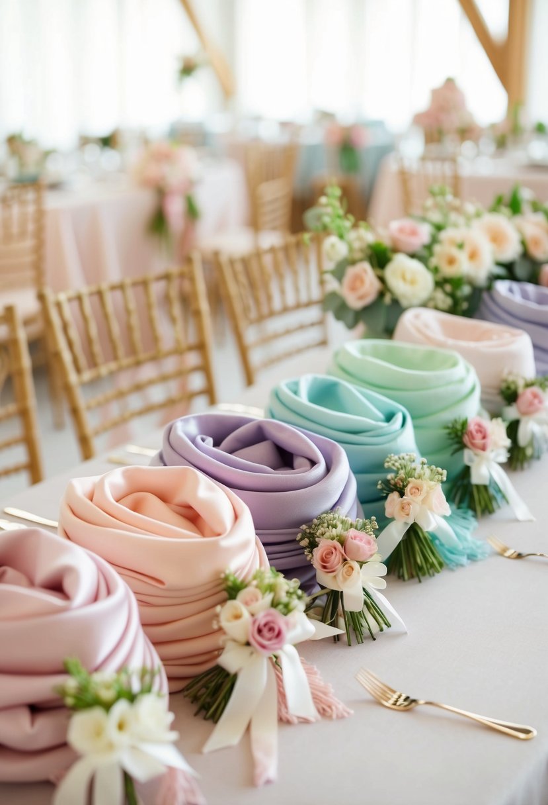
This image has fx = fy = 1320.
Input: Depth reading at the white satin ribbon at x=263, y=696?
a) 3.60 m
b) 1.23 m
c) 2.11 m
d) 0.72 m
Output: b)
Input: For this photo, is the surface at x=498, y=551 or the pink table linen at x=167, y=552 closer to the camera?
a) the pink table linen at x=167, y=552
b) the surface at x=498, y=551
Output: a)
Input: Camera-to-small bouquet at x=259, y=667 range?
a) 0.78 m
b) 1.21 m
c) 2.92 m
d) 1.88 m
Output: b)
Input: I'd like to know the distance between the pink table linen at x=167, y=552 and the small bouquet at x=259, y=667.
a) 0.60 m
b) 0.14 m
c) 0.29 m
Output: b)
